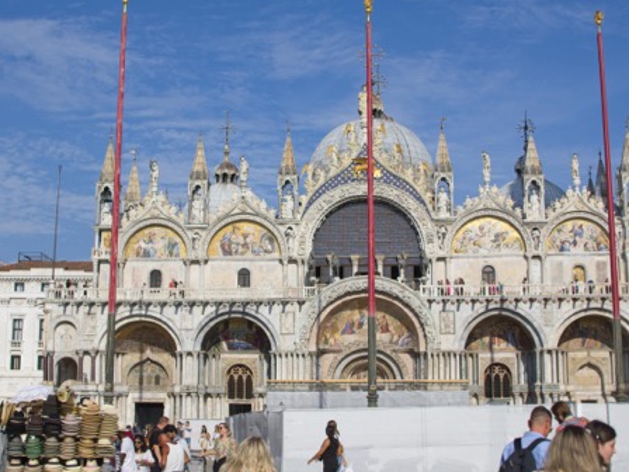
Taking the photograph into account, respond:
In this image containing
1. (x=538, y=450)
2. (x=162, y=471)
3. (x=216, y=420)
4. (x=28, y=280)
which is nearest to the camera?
(x=538, y=450)

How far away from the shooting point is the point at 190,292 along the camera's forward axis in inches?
1898

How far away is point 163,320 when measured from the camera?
4778cm

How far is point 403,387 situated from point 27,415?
93.4 feet

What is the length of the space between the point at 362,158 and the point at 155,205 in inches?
416

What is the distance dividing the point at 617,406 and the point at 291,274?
28186mm

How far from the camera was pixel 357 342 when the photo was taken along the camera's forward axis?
47261 millimetres

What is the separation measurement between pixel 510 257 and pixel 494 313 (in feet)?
10.4

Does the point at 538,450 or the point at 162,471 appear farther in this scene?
the point at 162,471

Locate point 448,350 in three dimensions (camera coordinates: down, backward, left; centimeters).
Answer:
(525, -4618, -615)

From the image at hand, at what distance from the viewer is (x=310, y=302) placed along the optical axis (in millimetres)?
46686

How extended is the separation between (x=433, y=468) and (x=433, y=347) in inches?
972

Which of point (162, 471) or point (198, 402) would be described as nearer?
point (162, 471)

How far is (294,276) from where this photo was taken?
48500 mm

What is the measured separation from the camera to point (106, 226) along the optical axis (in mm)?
50352

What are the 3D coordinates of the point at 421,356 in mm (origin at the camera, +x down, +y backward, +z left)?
(5544, -46551, -4963)

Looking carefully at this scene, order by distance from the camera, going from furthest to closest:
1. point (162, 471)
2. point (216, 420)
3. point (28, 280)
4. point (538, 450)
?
point (28, 280) > point (216, 420) > point (162, 471) > point (538, 450)

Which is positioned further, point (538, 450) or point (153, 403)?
point (153, 403)

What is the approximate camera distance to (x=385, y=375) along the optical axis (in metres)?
47.7

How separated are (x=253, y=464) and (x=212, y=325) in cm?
4121

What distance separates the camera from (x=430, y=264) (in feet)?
158

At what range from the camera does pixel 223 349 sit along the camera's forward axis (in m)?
48.6

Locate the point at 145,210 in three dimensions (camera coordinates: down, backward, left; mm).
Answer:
(-1287, -50048, 8366)
